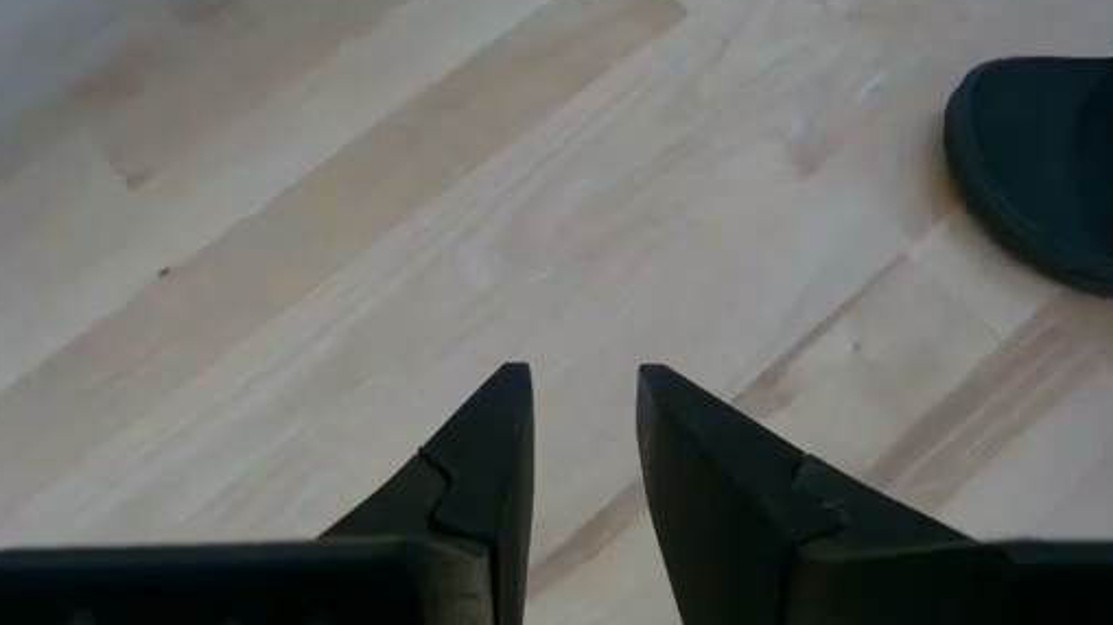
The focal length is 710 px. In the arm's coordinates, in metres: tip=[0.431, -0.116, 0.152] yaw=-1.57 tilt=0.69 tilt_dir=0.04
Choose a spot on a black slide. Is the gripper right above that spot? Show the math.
Black slide: pixel (1076, 134)
Where the gripper would land: (561, 460)
Error right in the image ≈ 0.202 m
Error up in the image ≈ 0.119 m
Image right, in the arm's axes = (cos(yaw), sin(yaw)) = (cos(-1.57), sin(-1.57)) = (0.001, -1.000)
Image up, in the arm's axes = (-sin(yaw), cos(yaw)) = (1.000, 0.001)
Move = error right × image right + error up × image up = 0.202 × (0.001, -1.000) + 0.119 × (1.000, 0.001) = (0.119, -0.202) m
Target = tip + move = (0.431, -0.116) + (0.119, -0.202) = (0.550, -0.318) m
Length of the move = √(0.119² + (-0.202)²) = 0.234 m
Lined up (within 0.02 m)? 0.234 ≥ 0.02, so no
